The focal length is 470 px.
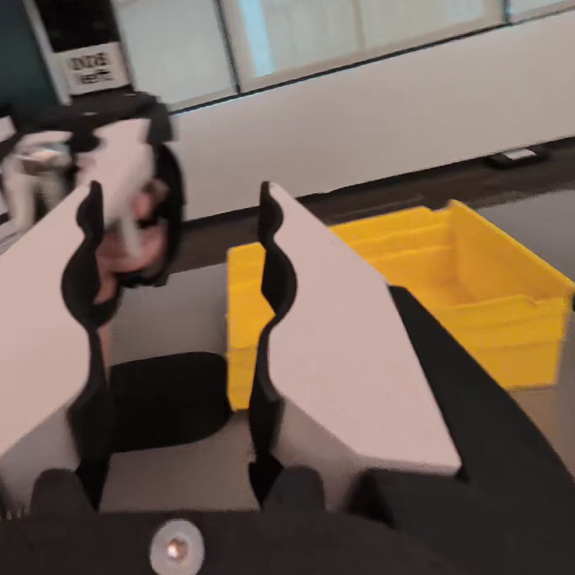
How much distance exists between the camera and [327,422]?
0.073m

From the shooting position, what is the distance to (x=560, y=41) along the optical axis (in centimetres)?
286.0

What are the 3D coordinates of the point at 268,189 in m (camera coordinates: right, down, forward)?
(-0.007, -0.027, 0.124)

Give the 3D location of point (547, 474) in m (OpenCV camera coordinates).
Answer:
(0.031, 0.023, 0.074)

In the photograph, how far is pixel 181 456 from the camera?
46.4 centimetres

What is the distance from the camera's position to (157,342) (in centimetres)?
63.1

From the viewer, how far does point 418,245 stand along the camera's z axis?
2.046 ft

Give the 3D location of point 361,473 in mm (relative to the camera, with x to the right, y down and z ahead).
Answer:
(8, 24, 70)

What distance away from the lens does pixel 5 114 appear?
2.612 ft

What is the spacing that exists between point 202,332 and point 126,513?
1.949ft

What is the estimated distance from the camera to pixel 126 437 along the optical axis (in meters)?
0.473

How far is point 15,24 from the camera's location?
3.758 feet

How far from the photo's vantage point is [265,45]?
268.0 cm
